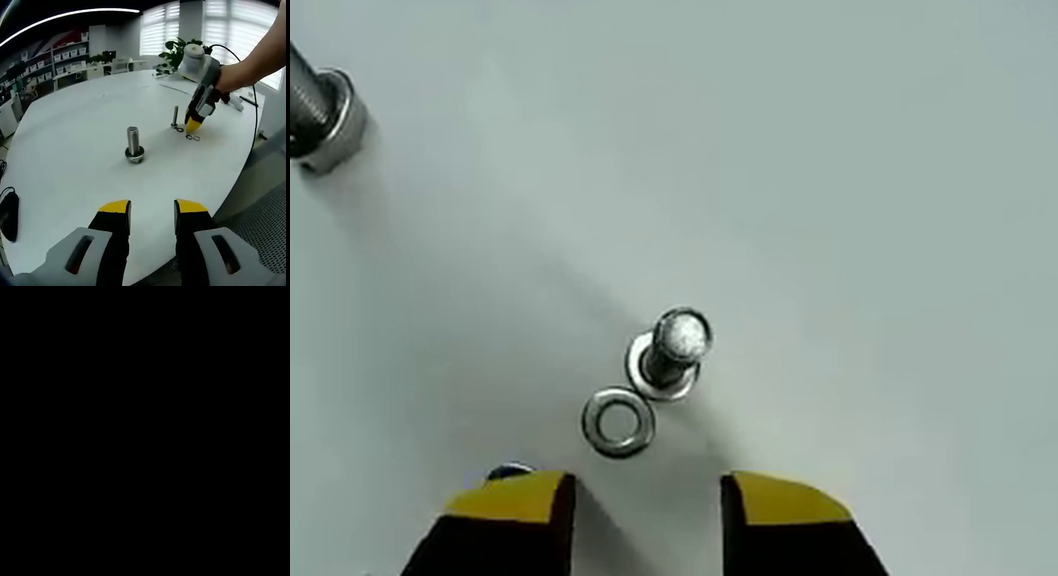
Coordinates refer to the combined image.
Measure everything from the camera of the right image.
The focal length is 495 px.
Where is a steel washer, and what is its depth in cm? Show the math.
Pixel: (616, 425)
Endpoints: (581, 422), (654, 422)
Apparent size = 654 - 581 = 73 px
Real size ≈ 2.0 cm
Depth = focal length · real size / apparent size = 495 · 2.0 / 73 = 13.6 cm
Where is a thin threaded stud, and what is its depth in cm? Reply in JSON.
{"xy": [675, 347], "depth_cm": 7.8}
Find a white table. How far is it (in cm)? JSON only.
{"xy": [782, 8], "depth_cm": 17.2}
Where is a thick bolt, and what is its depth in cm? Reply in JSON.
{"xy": [291, 89], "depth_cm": 12.4}
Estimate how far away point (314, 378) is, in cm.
13.4
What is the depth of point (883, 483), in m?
0.122
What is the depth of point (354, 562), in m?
0.116
